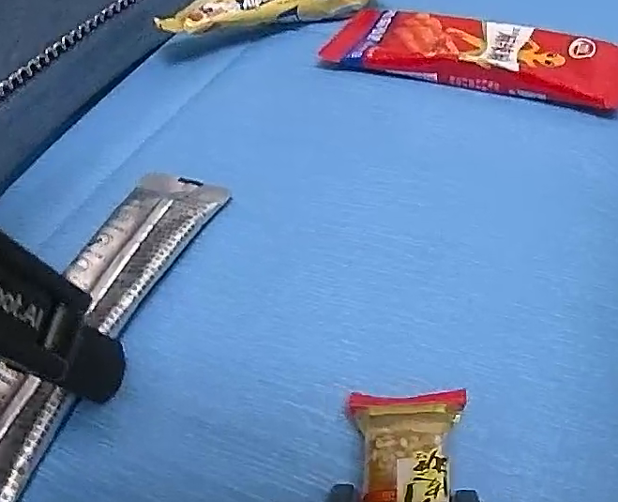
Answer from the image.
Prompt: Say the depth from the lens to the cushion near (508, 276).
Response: about 21.8 centimeters

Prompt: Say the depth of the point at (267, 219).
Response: about 25.2 centimeters

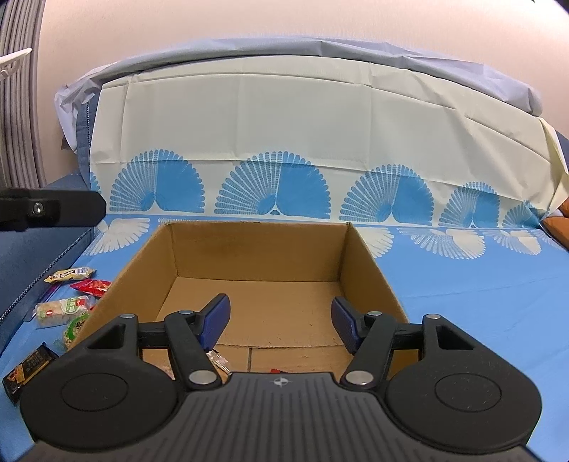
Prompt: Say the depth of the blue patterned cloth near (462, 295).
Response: about 40.3 centimeters

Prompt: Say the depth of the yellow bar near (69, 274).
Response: about 39.2 centimeters

